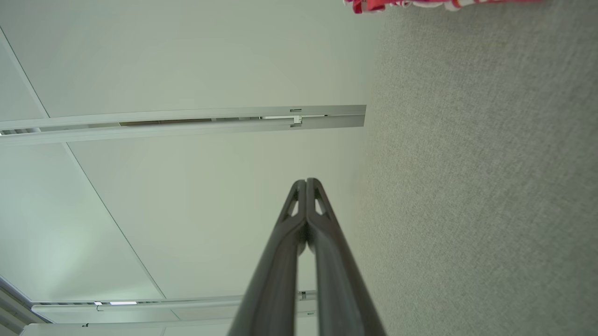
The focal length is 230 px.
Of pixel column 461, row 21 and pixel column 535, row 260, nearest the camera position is pixel column 535, row 260.
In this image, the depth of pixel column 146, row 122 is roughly 720 millimeters.
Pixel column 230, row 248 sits 1054 millimeters from the camera.
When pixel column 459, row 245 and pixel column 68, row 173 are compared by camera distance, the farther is pixel column 68, row 173.
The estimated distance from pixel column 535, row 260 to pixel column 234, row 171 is 803 millimeters.
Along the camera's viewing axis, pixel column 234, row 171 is 833 millimeters out.
